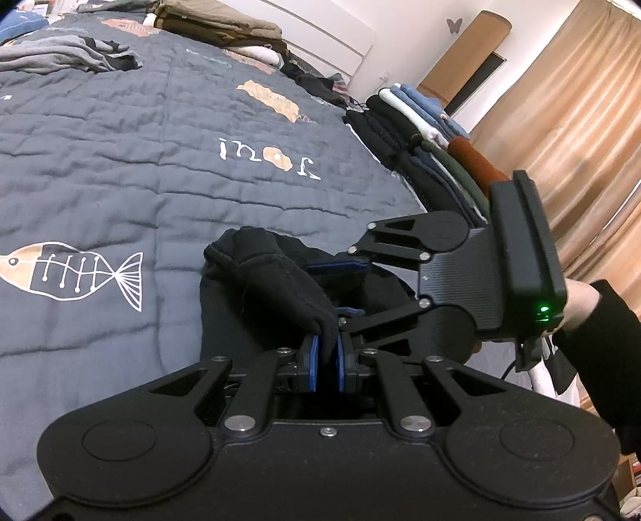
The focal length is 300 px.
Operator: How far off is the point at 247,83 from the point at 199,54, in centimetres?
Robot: ~24.5 cm.
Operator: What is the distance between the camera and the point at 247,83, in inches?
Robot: ~28.6 in.
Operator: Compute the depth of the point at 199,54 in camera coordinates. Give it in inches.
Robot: ~28.6 in.
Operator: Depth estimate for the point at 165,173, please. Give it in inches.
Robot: ~11.4 in.
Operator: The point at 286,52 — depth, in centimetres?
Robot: ~124.6 cm.
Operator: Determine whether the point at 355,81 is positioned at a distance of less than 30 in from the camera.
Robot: No.
